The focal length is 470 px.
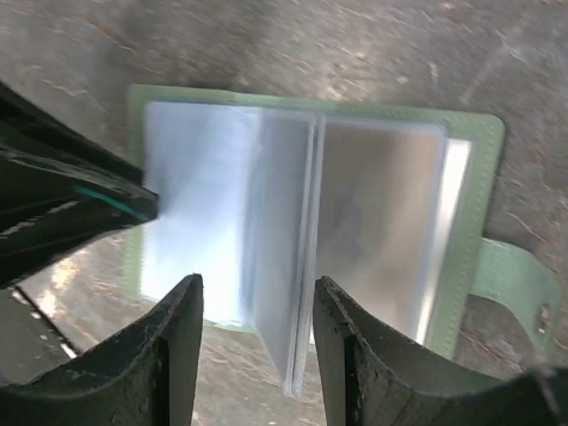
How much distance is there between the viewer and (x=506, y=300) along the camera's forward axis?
17.2 cm

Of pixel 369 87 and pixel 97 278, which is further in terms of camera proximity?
pixel 97 278

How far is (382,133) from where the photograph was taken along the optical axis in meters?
0.179

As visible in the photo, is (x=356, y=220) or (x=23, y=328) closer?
(x=356, y=220)

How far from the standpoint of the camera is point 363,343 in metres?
0.090

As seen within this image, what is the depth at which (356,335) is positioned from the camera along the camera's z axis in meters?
0.094

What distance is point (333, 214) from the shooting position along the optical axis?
19.0 centimetres

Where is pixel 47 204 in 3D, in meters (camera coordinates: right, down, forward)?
(-0.090, -0.003, 0.173)

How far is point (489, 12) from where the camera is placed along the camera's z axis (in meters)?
0.160

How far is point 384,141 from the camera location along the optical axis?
17.9 cm

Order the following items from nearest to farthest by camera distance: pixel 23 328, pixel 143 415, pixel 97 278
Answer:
pixel 143 415
pixel 97 278
pixel 23 328

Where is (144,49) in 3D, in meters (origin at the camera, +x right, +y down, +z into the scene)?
(-0.064, -0.075, 0.213)

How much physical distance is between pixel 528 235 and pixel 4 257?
0.634ft

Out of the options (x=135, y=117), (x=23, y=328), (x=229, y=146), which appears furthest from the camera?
(x=23, y=328)

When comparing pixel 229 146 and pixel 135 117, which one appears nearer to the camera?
pixel 229 146

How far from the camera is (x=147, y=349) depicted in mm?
86

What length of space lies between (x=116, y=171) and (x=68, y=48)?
0.080 metres

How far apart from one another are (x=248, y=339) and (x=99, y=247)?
0.313ft

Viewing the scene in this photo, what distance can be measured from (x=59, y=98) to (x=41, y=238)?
0.303 ft

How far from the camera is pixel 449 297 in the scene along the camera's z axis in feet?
0.577

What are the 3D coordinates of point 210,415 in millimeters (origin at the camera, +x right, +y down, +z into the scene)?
(-38, 104, 233)

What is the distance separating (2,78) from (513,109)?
0.825 ft
